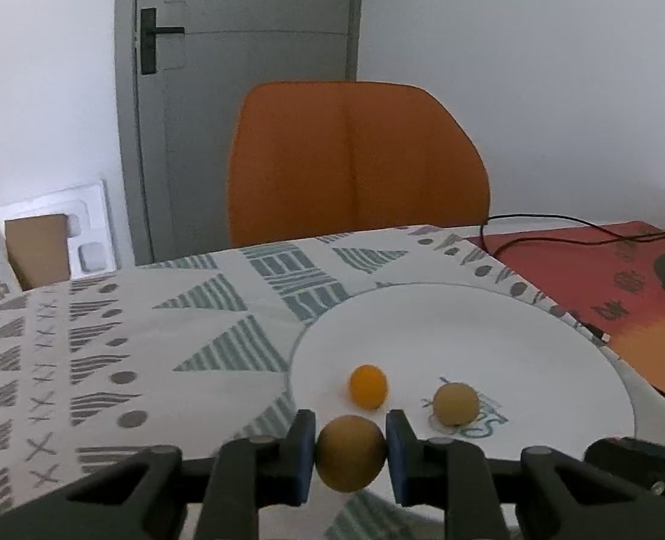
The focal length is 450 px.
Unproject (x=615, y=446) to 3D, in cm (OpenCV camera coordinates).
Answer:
(11.1, 6.7, 14.2)

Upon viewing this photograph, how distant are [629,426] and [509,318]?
0.423 feet

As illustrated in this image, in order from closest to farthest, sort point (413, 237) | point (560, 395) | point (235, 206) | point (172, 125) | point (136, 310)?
point (560, 395) → point (136, 310) → point (413, 237) → point (235, 206) → point (172, 125)

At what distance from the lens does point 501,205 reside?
3.668 feet

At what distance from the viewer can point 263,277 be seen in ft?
1.352

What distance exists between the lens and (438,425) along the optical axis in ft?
0.831

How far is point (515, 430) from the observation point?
24.8 cm

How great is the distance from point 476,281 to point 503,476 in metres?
0.348

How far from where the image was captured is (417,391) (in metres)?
0.280

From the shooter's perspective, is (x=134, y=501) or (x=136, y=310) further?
(x=136, y=310)

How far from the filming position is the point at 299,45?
1.529 metres

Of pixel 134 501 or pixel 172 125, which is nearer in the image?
pixel 134 501

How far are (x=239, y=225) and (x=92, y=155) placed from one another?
1103 mm

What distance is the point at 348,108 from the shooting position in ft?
2.511

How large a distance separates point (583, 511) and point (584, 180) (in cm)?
97.6

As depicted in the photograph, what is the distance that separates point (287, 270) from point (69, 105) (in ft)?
4.397

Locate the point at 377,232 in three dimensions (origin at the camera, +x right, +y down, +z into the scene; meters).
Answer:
(0.053, -0.045, 0.526)

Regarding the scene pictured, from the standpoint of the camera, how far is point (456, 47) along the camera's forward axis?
3.744ft

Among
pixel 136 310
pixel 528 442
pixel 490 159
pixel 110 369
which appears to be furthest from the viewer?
pixel 490 159

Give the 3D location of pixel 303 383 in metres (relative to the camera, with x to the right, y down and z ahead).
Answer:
(-0.016, 0.061, 0.239)

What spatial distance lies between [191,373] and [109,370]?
0.063 metres

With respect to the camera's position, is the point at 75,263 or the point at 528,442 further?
the point at 75,263

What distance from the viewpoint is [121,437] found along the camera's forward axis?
23.2 centimetres
